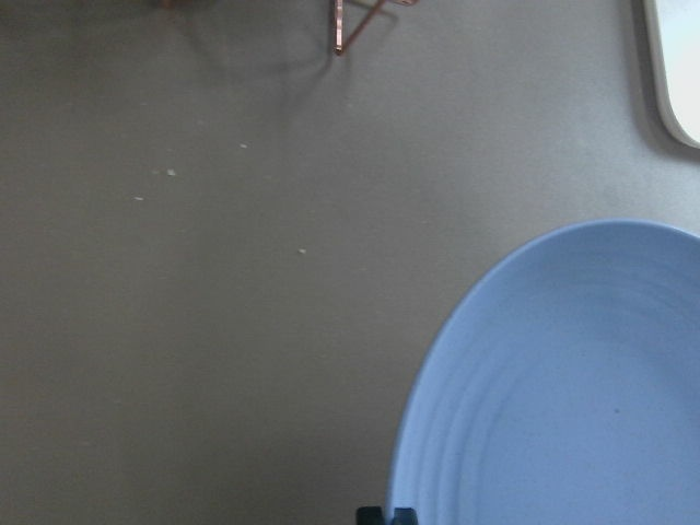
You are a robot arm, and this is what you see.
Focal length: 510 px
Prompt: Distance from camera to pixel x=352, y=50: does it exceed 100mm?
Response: yep

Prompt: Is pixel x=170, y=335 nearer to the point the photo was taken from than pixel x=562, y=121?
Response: yep

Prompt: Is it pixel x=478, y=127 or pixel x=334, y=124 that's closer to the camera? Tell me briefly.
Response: Pixel x=334, y=124 is nearer.

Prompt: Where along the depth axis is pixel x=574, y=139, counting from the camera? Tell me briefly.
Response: It's 344mm away.

